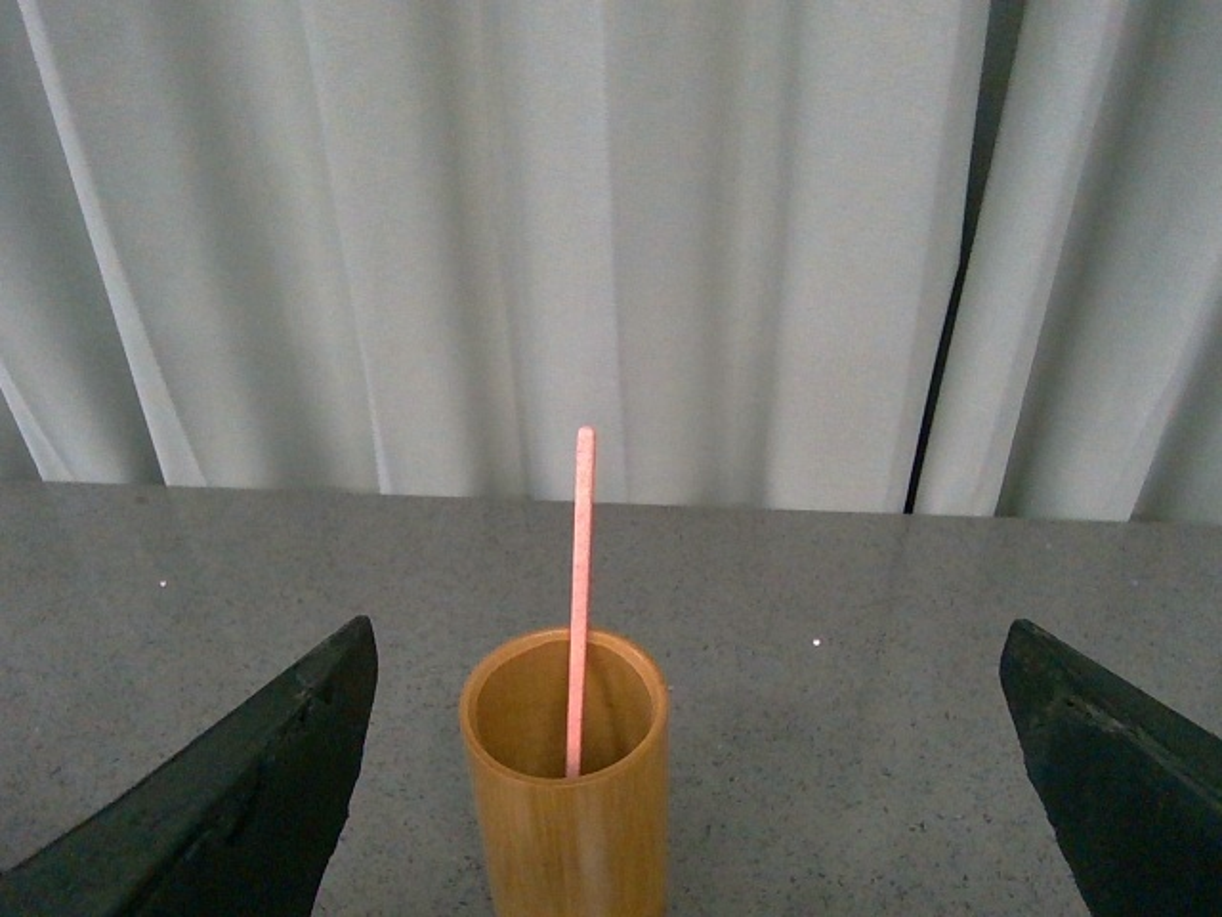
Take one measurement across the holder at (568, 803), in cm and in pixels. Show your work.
Physical span: about 7.4 cm
Edges: (470, 772), (667, 772)
Span in the image = 667 - 470 = 197 px
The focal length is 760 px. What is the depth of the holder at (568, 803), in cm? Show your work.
Distance = focal length * physical span / span in the image = 760 * 7.4 / 197 = 28.5 cm
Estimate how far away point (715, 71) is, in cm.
50.2
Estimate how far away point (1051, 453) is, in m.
0.63
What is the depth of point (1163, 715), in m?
0.08
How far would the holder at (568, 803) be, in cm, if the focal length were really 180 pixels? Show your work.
Distance = focal length * physical span / span in the image = 180 * 7.4 / 197 = 6.8 cm
